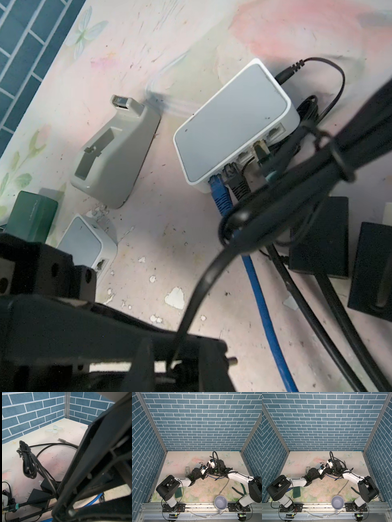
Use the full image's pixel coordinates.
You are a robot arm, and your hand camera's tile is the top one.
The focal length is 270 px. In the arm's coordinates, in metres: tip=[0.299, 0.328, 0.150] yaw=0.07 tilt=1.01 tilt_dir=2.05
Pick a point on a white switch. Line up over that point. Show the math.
White switch: pixel (231, 121)
Where the gripper would land: (175, 351)
Offset right in the image ≈ 0.002 m
Offset up in the image ≈ 0.158 m
Image right, in the arm's axes = (cos(yaw), sin(yaw)) = (cos(0.07), sin(0.07)) = (0.998, 0.070)
Image up, in the arm's axes = (-sin(yaw), cos(yaw)) = (-0.070, 0.998)
Move = offset right × image right + offset up × image up = 0.002 × (0.998, 0.070) + 0.158 × (-0.070, 0.998) = (-0.009, 0.158) m
New position = tip + move = (0.299, 0.328) + (-0.009, 0.158) = (0.290, 0.486) m
Length of the move = √((-0.009)² + 0.158²) = 0.158 m
Lined up before moving (within 0.02 m)? 0.158 ≥ 0.02, so no
